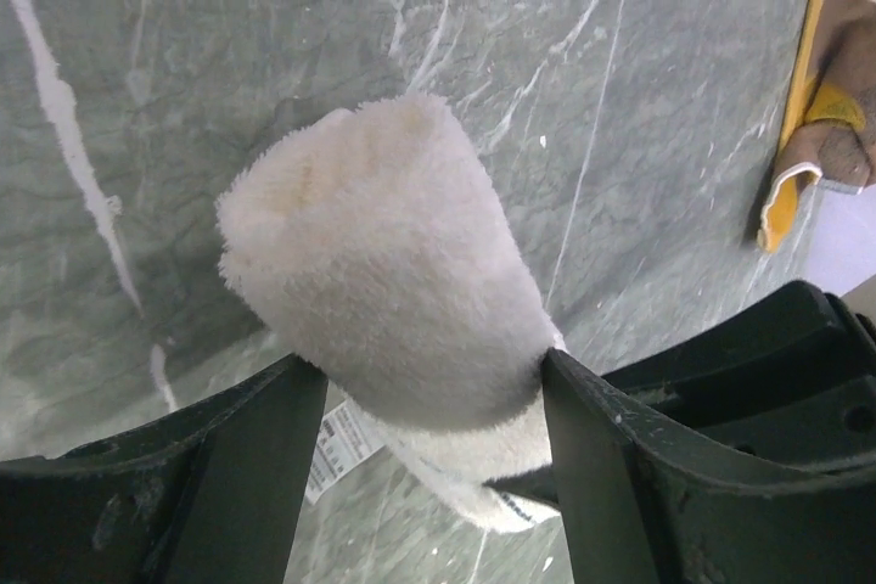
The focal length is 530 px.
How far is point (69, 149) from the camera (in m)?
0.117
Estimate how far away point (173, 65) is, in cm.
12.5
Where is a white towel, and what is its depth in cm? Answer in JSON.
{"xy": [371, 262], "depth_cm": 11.0}
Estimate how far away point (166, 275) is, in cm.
13.8
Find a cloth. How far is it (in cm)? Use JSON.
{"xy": [870, 41], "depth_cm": 37.0}
